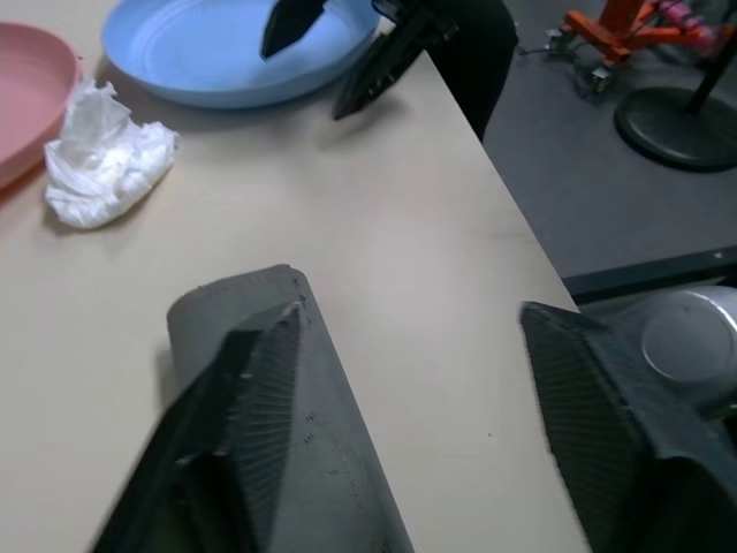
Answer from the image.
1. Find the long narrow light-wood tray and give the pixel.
Not in frame
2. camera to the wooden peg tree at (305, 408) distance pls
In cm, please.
No wooden peg tree in view
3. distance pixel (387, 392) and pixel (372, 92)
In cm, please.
~17.9 cm
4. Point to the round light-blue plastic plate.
(219, 53)
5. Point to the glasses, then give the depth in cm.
Not in the image
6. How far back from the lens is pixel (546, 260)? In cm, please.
~22.2 cm
